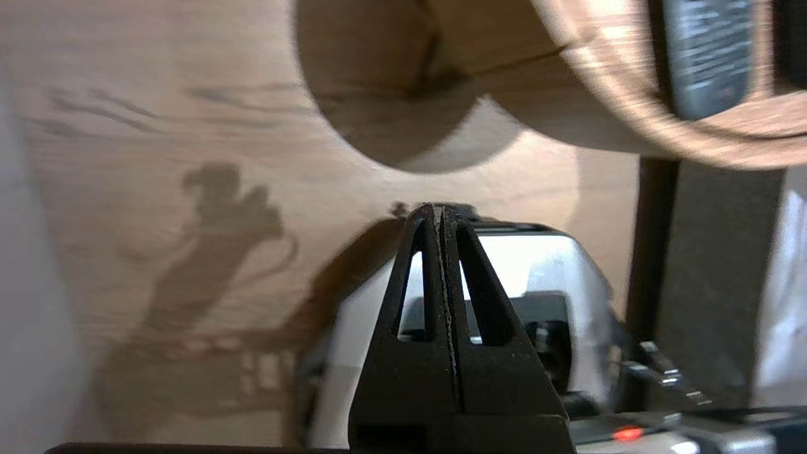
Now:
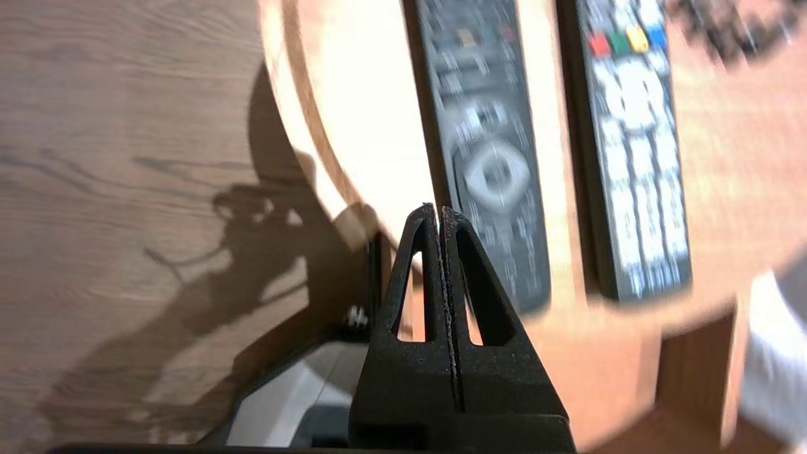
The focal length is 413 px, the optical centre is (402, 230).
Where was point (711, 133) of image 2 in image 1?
out of view
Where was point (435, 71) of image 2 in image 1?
out of view
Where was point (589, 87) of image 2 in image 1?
out of view
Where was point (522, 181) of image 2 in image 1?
out of view
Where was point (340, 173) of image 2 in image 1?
out of view
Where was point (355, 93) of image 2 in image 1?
out of view
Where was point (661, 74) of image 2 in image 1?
out of view
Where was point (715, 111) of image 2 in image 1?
out of view
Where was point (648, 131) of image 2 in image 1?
out of view
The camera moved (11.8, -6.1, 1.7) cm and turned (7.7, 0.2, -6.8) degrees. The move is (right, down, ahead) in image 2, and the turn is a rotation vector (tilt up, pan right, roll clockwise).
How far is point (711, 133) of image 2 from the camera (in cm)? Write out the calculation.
Match in image 1: out of view, so can't triangulate
Estimated depth: about 24.9 cm
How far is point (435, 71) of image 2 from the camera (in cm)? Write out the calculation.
Match in image 1: out of view, so can't triangulate
Estimated depth: about 19.0 cm
